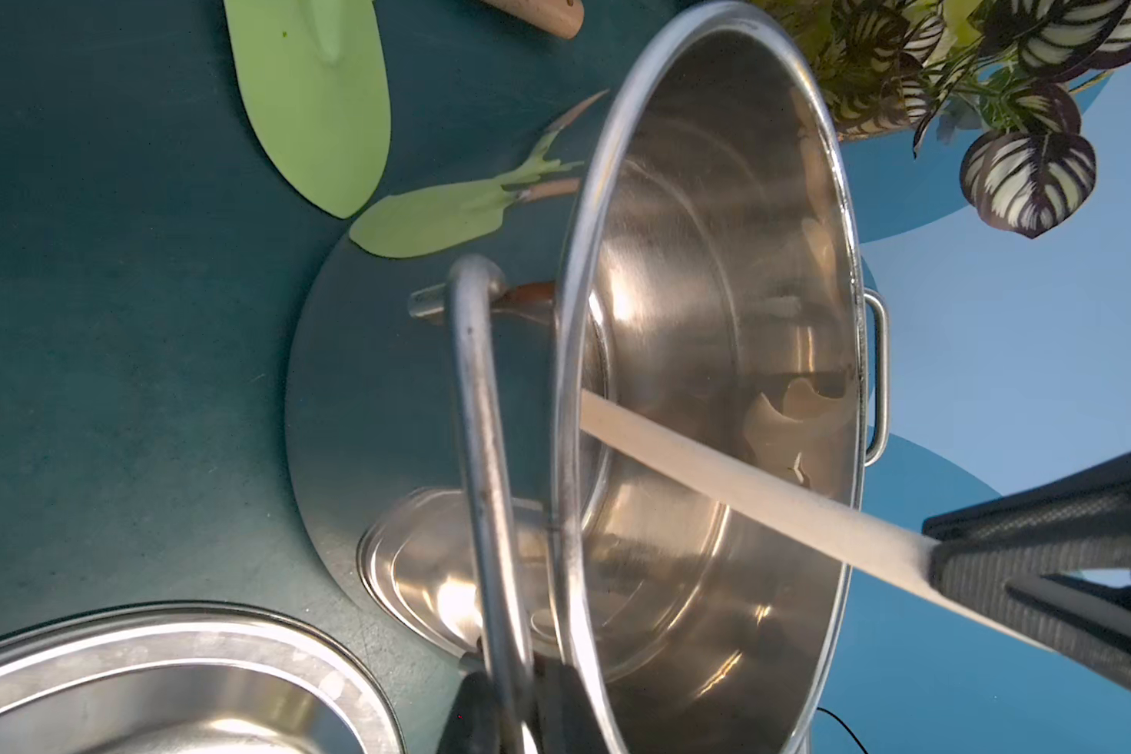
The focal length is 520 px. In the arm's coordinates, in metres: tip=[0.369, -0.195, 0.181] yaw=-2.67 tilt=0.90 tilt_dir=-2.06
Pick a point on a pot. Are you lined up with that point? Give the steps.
Pot: pixel (707, 294)
Where the gripper would land, going straight down: (529, 654)
Error right in the picture ≈ 0.216 m
Error up in the picture ≈ 0.086 m
Picture right, in the arm's axes = (cos(yaw), sin(yaw)) = (cos(-2.67), sin(-2.67)) = (-0.891, -0.454)
Picture up, in the arm's axes = (-sin(yaw), cos(yaw)) = (0.454, -0.891)
Move = error right * picture right + error up * picture up = 0.216 * (-0.891, -0.454) + 0.086 * (0.454, -0.891) = (-0.153, -0.175) m
Target = tip + move = (0.369, -0.195) + (-0.153, -0.175) = (0.216, -0.370) m
Length of the move = sqrt((-0.153)^2 + (-0.175)^2) = 0.232 m
Lined up (within 0.02 m)? 0.232 >= 0.02, so no
